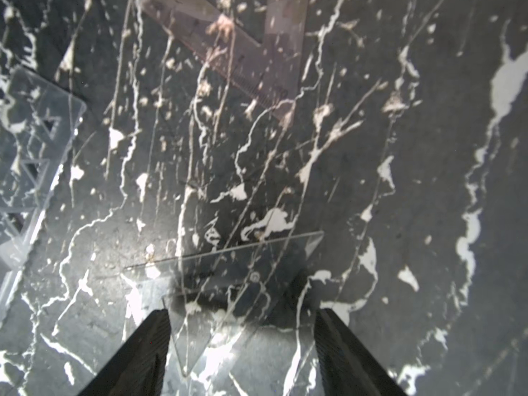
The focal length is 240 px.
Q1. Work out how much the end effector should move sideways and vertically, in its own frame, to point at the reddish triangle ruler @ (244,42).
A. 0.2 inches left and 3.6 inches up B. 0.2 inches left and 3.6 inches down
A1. A

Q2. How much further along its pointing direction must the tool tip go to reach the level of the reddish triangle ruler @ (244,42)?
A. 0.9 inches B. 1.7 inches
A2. B

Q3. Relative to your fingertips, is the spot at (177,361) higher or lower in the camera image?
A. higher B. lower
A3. B

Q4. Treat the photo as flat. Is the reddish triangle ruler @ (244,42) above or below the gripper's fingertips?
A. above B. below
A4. A

